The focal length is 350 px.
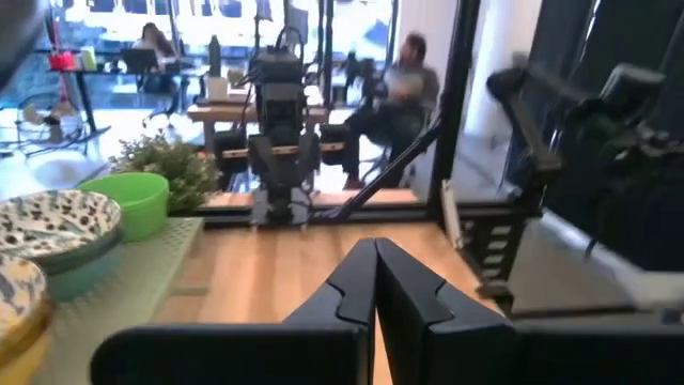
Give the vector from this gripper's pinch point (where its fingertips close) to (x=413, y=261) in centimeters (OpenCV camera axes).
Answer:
(0.7, -0.3, -2.2)

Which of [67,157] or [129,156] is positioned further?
[67,157]

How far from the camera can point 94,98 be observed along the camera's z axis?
11.301 ft

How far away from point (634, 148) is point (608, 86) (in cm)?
13.2

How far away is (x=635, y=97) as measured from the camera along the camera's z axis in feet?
1.899

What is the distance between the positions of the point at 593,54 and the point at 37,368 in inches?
115.17

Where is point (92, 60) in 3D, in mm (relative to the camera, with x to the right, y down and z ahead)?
(-2438, -1314, 3314)

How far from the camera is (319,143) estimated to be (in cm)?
49.5

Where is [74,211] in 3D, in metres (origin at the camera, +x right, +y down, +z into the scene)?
(-0.305, 0.017, 0.387)

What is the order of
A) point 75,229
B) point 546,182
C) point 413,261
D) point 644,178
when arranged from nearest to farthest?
1. point 413,261
2. point 75,229
3. point 644,178
4. point 546,182

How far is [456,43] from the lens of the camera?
2.150 ft

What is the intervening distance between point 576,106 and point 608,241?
208.5cm

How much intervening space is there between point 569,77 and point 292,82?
2632mm

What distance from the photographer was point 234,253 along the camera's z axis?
667 millimetres

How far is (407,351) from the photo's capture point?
0.231 ft

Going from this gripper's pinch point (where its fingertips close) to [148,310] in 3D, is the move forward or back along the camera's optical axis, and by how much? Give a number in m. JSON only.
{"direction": "forward", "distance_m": 0.233}

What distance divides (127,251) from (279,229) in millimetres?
353

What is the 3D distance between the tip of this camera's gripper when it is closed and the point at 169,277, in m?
0.358

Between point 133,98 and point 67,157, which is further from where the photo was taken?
point 133,98

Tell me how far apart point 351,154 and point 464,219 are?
426 millimetres

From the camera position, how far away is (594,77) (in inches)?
88.52

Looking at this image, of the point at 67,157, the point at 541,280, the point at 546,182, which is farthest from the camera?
the point at 67,157

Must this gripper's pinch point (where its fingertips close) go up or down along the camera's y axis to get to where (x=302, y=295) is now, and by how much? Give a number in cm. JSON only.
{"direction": "down", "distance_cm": 14.5}

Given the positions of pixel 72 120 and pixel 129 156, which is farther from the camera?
pixel 72 120

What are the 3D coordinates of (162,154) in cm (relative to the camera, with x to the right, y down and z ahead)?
(-31.0, -7.1, 58.9)

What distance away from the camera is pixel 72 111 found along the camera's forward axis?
3.394 metres

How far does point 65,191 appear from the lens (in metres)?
0.381
